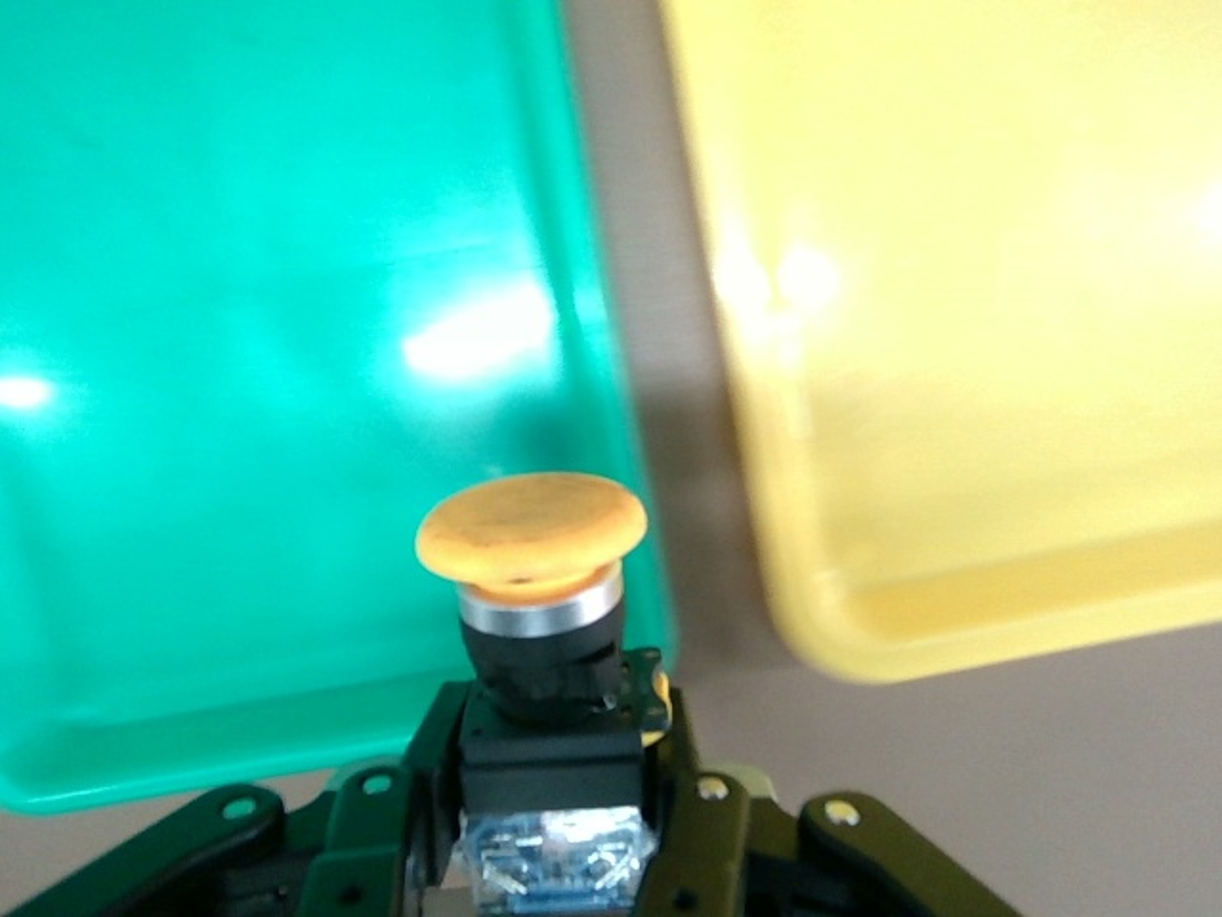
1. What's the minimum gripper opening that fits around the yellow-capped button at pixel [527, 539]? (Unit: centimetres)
3.9 centimetres
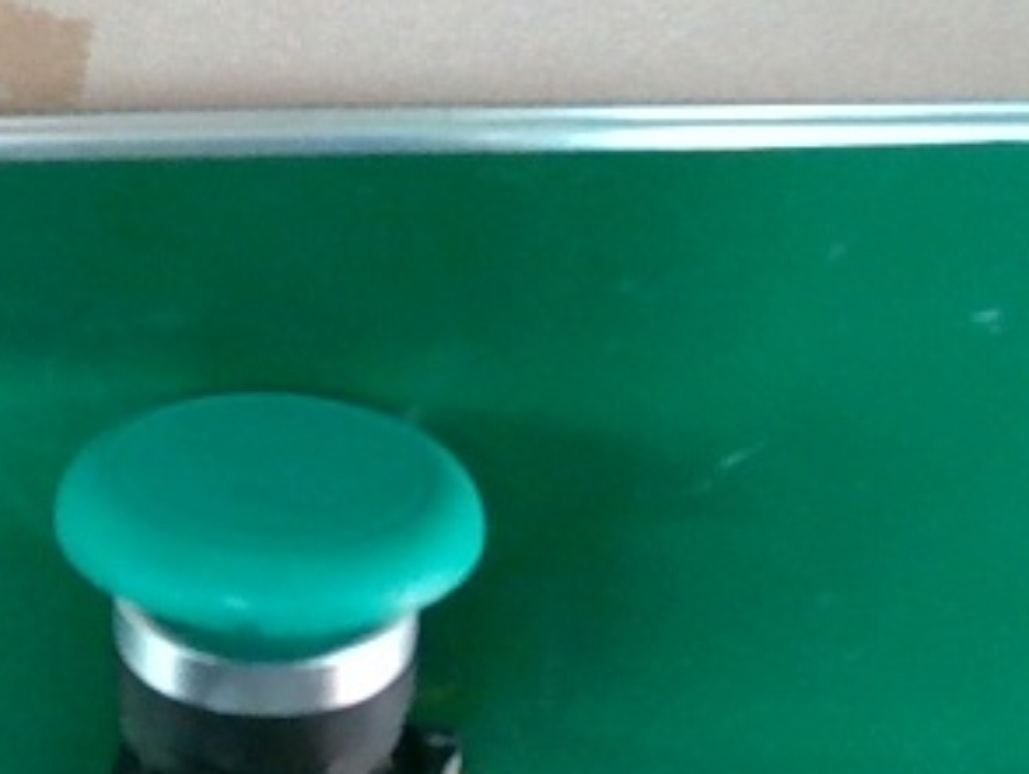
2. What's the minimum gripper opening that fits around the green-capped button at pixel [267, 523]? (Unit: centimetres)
3.9 centimetres
